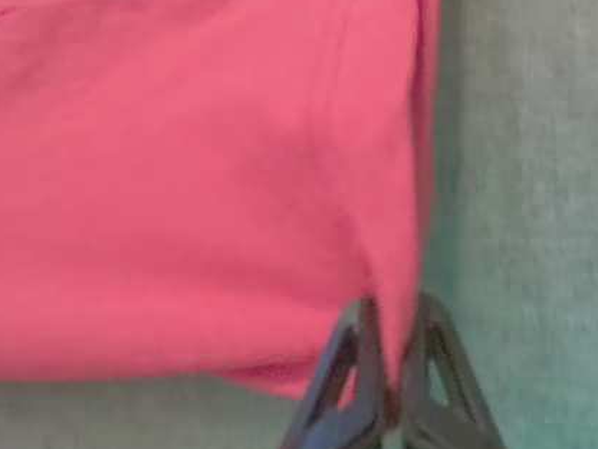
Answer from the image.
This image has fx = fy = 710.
Which one is farther, camera-wise: the spot at column 26, row 387 or the spot at column 567, row 428? the spot at column 26, row 387
What is the Euclidean distance between the spot at column 529, row 5 and the spot at column 28, row 357? Roughly is fine. around 5 in
Quick check: how far is the spot at column 223, row 328 from the spot at column 26, row 387? Roughly is fine. around 2 in
What's the depth to the spot at column 529, row 5? Roughly is fine. around 6 in
Work out how far the spot at column 28, row 357 is from the camera's viewpoint. Roughly is fine. around 5 in
